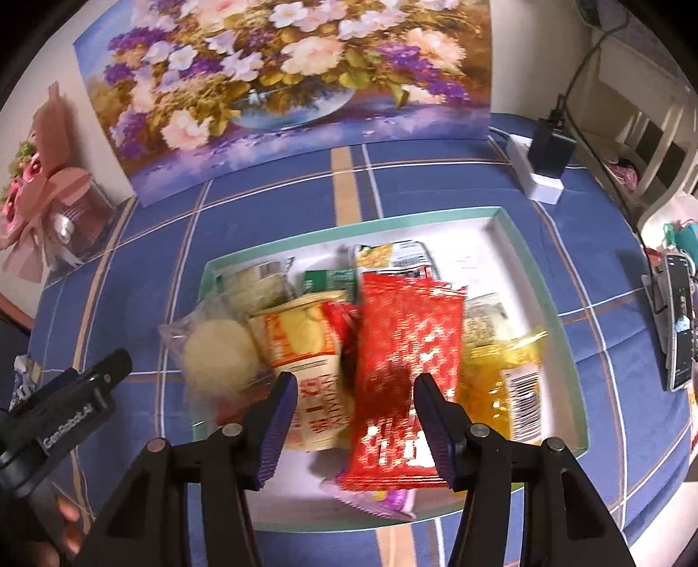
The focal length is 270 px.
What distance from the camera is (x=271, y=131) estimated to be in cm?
32.4

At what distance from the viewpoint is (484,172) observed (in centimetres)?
29.8

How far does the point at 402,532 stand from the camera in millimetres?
131

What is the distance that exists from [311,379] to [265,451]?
76 millimetres

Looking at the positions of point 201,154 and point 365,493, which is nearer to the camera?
point 365,493

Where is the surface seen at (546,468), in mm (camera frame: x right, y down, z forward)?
(53, 48, 45)

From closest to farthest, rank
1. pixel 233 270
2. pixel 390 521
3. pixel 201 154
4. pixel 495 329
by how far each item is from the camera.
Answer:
pixel 390 521 → pixel 495 329 → pixel 233 270 → pixel 201 154

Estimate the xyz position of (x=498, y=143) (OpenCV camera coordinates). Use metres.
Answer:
(0.228, -0.223, 0.333)

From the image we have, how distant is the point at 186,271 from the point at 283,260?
0.435 ft

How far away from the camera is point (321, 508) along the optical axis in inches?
5.80

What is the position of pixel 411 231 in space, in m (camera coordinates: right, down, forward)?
(0.057, -0.049, 0.243)

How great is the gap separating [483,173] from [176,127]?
0.43 metres

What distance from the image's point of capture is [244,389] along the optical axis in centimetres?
16.2

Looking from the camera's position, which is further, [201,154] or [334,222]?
[201,154]

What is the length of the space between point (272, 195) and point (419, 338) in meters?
0.26

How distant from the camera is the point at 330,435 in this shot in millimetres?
134

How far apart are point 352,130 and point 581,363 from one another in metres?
0.39

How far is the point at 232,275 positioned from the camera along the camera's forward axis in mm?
241

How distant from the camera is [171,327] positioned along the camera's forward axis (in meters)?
0.19

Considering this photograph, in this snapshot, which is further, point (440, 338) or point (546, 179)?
point (546, 179)

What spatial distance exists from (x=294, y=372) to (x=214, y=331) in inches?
2.79

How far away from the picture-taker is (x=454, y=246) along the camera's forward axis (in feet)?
0.80

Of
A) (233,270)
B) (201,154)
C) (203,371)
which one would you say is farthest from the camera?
(201,154)
